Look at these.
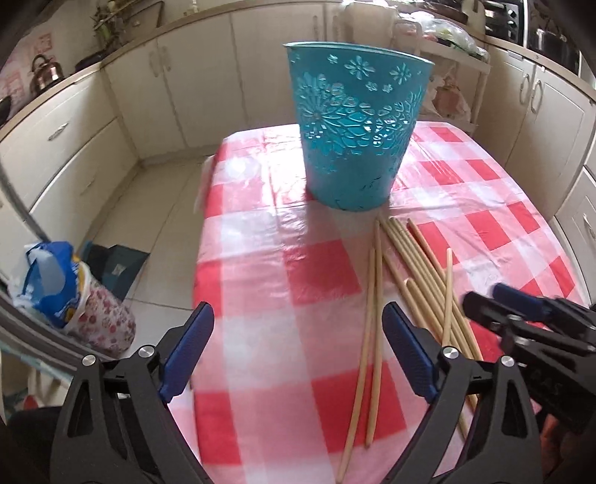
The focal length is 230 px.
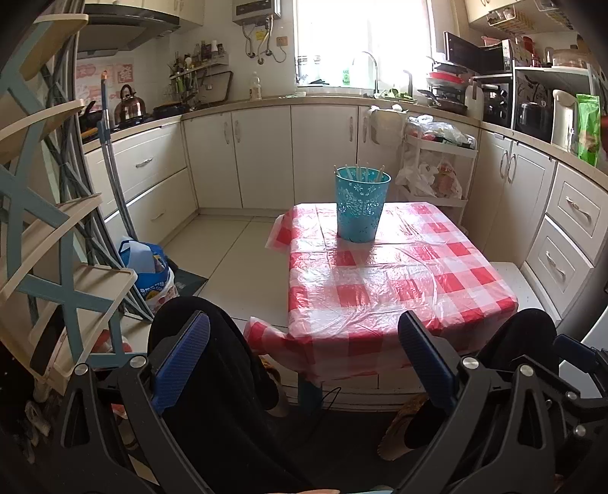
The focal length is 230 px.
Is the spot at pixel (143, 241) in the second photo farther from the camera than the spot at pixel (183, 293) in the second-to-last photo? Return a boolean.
true

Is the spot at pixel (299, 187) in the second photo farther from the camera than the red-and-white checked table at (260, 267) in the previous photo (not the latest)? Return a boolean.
true

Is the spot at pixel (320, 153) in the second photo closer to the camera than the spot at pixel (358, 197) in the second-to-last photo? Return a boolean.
false

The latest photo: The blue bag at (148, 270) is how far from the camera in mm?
655

